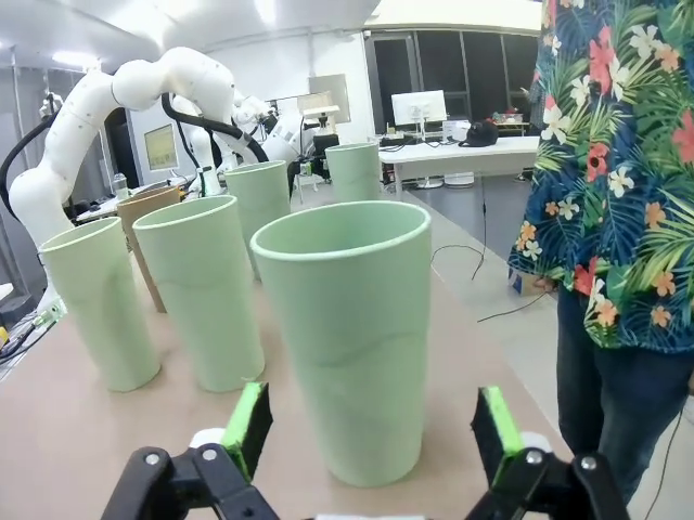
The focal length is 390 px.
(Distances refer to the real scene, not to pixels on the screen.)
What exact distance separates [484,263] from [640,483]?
1.93 metres

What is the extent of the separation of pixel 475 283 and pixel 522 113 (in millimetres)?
4973

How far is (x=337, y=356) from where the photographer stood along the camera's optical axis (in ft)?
0.56

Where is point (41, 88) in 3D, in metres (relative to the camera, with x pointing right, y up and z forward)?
(-3.499, 2.142, 3.088)

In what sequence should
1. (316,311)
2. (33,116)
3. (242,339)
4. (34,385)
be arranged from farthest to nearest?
1. (33,116)
2. (34,385)
3. (242,339)
4. (316,311)

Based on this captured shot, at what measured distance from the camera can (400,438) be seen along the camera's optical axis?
0.649 feet

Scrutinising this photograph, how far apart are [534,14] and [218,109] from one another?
656.9cm

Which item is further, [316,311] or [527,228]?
[527,228]

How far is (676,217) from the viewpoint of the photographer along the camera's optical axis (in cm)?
29.4

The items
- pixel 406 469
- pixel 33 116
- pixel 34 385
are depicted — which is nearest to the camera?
pixel 406 469

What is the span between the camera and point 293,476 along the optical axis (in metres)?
0.23

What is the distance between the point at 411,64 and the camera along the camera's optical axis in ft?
18.16

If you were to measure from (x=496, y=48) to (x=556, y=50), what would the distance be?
656.1cm

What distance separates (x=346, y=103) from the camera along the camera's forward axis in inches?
223.42

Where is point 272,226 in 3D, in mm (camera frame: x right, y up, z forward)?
(-37, 24, 193)

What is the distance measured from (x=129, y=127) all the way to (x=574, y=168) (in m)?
6.22

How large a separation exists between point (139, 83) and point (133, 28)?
13.302ft

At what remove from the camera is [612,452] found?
1.614ft

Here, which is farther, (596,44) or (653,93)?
(596,44)

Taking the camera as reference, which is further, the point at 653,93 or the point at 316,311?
the point at 653,93

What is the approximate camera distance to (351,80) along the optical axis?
219.52 inches

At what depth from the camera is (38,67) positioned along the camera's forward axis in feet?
9.88

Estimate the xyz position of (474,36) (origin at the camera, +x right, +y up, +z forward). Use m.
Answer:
(2.126, 3.956, 5.336)
